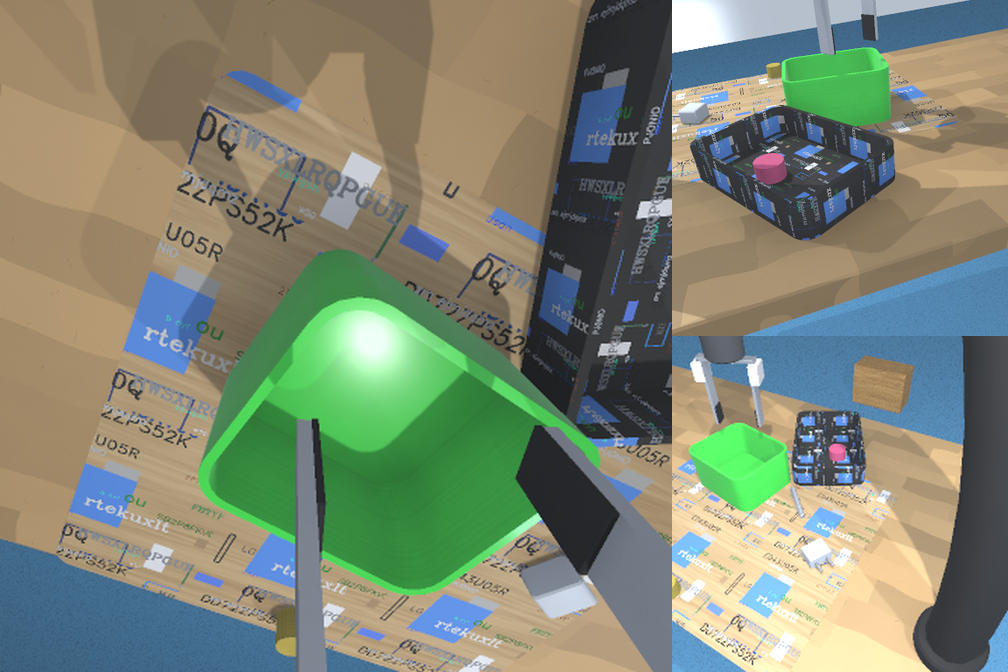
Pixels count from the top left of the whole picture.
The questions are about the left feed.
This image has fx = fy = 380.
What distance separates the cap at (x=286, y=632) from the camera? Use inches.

12.5

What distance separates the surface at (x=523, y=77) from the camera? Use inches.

7.1

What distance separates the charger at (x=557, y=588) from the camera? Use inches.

12.1

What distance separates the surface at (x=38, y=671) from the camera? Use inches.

68.0

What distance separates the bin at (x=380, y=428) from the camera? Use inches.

10.0

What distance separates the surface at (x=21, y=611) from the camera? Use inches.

59.7

